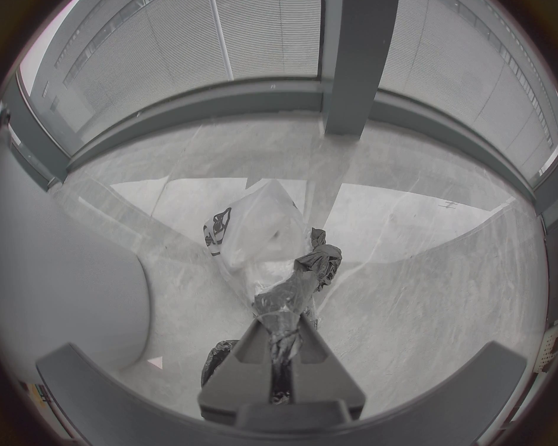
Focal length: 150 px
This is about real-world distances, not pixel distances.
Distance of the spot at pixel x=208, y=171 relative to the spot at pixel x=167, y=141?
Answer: Around 197 mm.
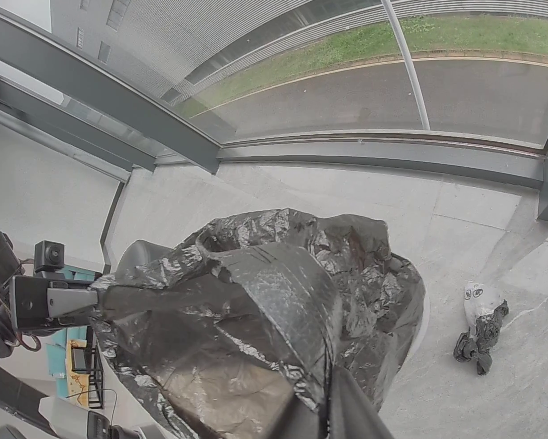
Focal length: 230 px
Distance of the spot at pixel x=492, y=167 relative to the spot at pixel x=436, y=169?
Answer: Around 150 mm.
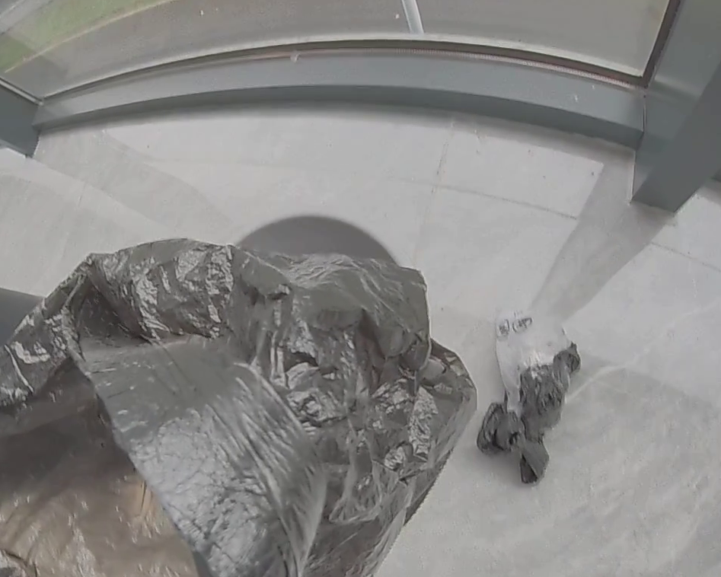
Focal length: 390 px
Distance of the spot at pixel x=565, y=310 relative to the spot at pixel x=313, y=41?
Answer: Around 546 mm.
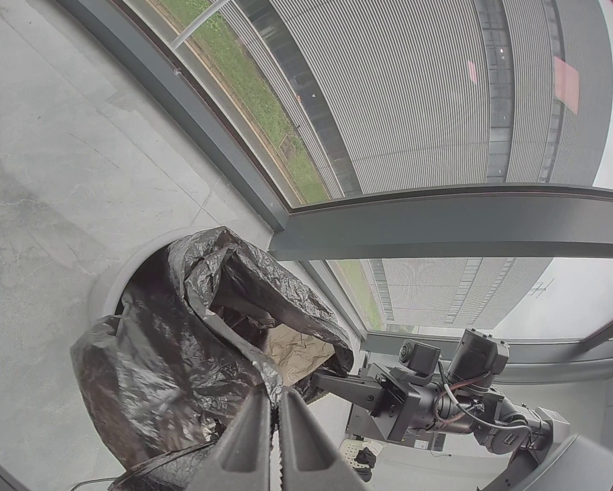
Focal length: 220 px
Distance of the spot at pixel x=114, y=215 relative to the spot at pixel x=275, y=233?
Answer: Around 471 mm.
